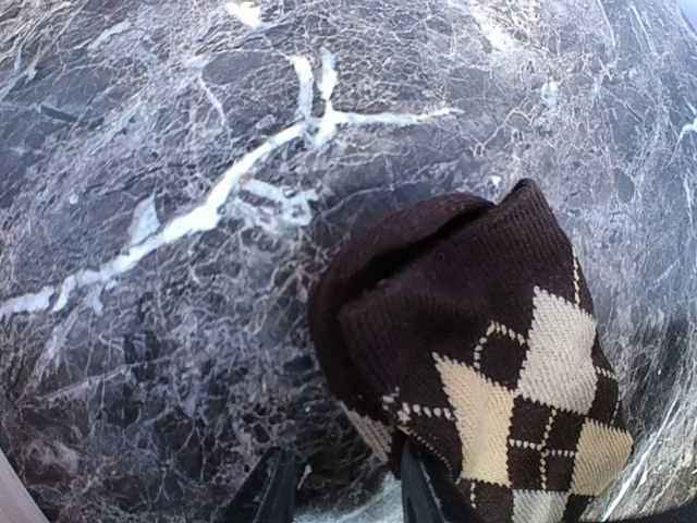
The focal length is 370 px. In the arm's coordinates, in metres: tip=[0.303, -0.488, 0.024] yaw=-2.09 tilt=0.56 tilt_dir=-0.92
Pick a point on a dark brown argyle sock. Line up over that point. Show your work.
Dark brown argyle sock: at (453, 331)
Spot straight below the gripper: (339, 445)
Gap right in the image ≈ 0.027 m
Gap up in the image ≈ 0.034 m
Image right, in the arm's axes = (cos(yaw), sin(yaw)) = (cos(-2.09), sin(-2.09)) = (-0.496, -0.868)
Image up, in the arm's axes = (-sin(yaw), cos(yaw)) = (0.868, -0.496)
Move = gap right × image right + gap up × image up = 0.027 × (-0.496, -0.868) + 0.034 × (0.868, -0.496) = (0.016, -0.040) m
Target = tip + move = (0.303, -0.488) + (0.016, -0.040) = (0.319, -0.528) m
Length of the move = √(0.016² + (-0.040)²) = 0.043 m
Lined up to begin with (within 0.02 m)? 0.043 ≥ 0.02, so no
